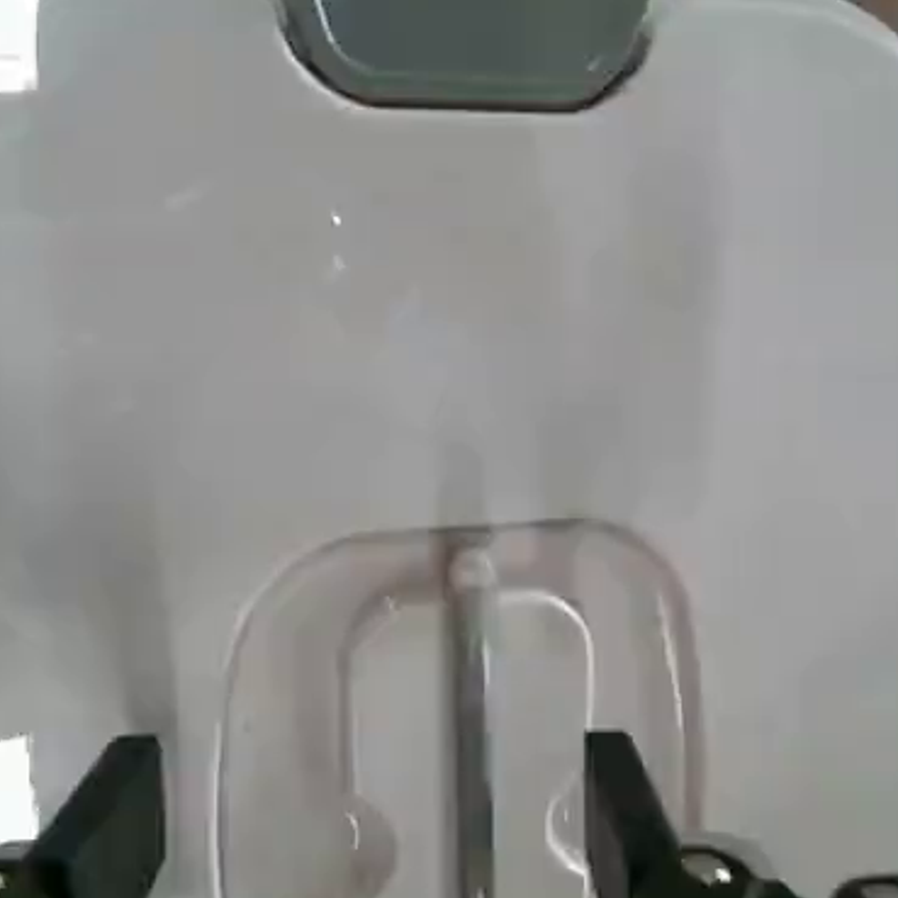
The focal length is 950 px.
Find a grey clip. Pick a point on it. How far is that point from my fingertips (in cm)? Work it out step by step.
Where the fingertips would meet: pixel (379, 755), depth ~ 15.6 cm
Grey clip: pixel (441, 13), depth ~ 15.6 cm
Forward = object depth - fingertip depth = 15.6 - 15.6 = 0.0 cm
Right of the fingertips ~ 1.0 cm
Down from the fingertips ~ -12.3 cm
Straight-line distance = sqrt(forward**2 + right**2 + down**2) = sqrt(0.0**2 + 1.0**2 + (-12.3)**2) = 12.3 cm
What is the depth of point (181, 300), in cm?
15.7
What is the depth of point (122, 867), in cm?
12.5
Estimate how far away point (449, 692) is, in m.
0.180
